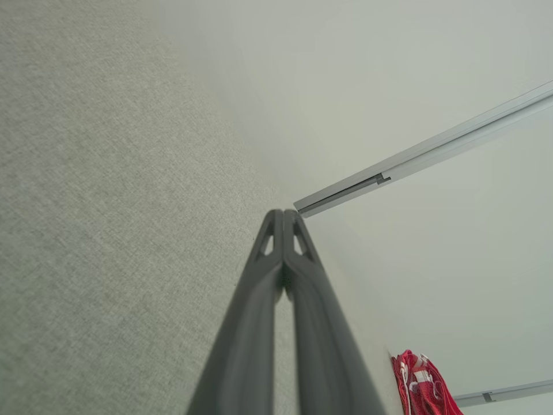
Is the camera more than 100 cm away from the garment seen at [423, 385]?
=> no
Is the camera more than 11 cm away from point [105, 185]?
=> yes
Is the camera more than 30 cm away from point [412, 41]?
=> yes
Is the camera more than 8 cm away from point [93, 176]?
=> yes
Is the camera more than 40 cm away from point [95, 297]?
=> no
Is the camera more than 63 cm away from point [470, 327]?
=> yes
